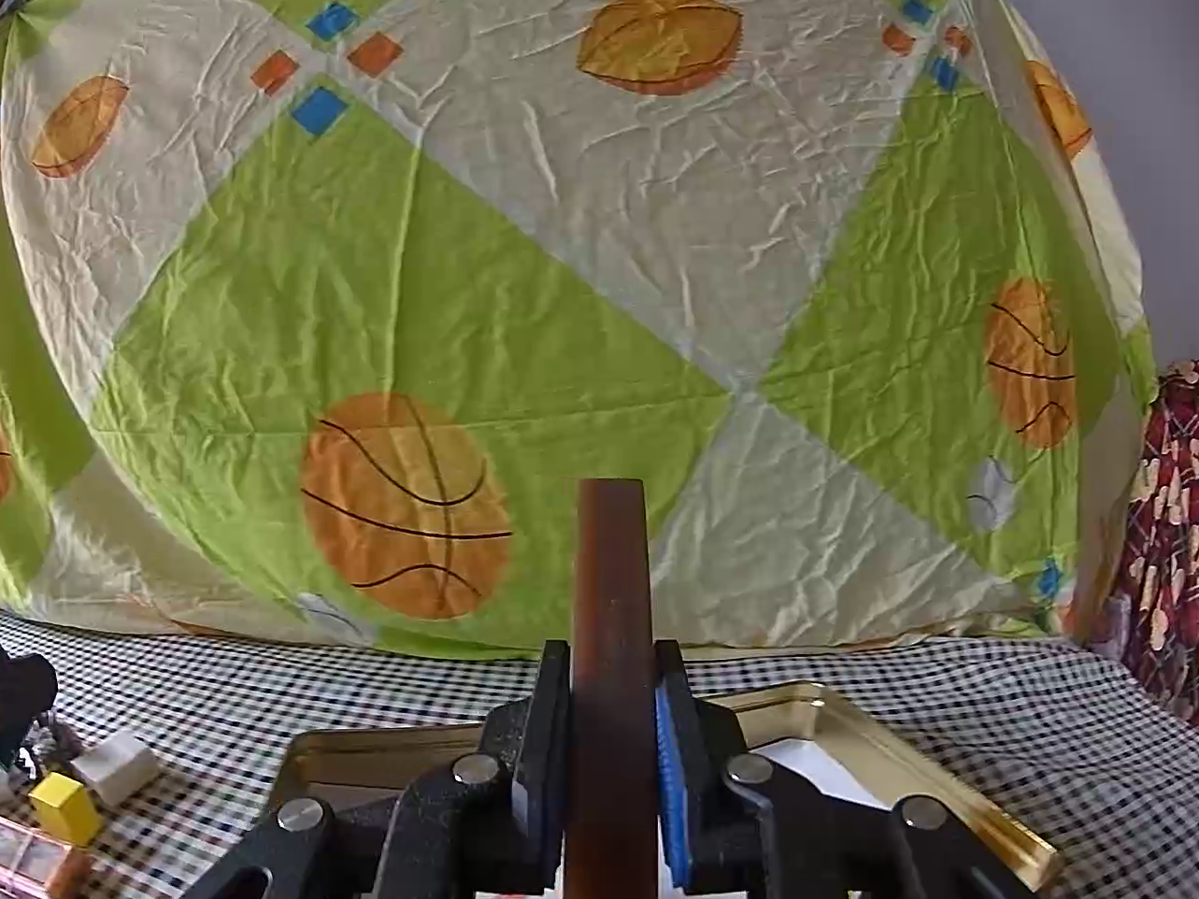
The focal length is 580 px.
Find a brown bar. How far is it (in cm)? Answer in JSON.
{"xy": [610, 774], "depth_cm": 9.6}
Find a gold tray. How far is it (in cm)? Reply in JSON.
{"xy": [335, 765], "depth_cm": 24.4}
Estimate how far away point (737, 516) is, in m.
0.413
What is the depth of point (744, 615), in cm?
43.2
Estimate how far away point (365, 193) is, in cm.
34.5
